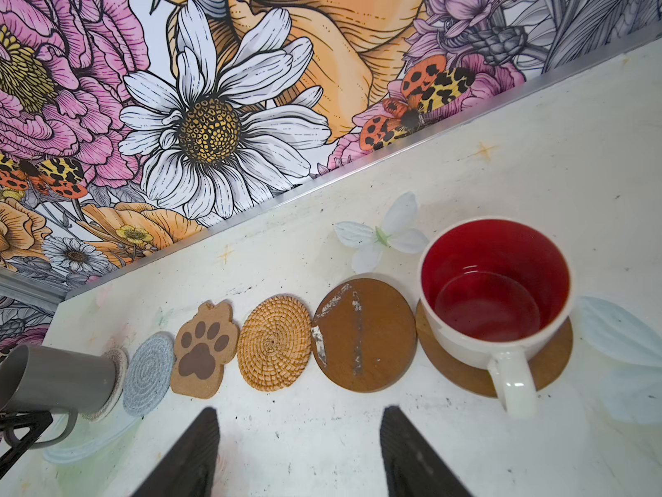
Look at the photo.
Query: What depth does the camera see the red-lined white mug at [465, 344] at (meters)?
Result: 0.184 m
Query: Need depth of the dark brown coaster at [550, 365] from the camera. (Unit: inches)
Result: 8.8 in
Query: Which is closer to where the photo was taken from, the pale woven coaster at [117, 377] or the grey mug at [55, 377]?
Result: the grey mug
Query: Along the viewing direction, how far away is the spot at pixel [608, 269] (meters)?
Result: 0.252 m
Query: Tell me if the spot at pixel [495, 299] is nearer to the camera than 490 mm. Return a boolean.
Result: true
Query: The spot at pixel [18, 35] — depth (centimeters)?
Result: 26.7 cm
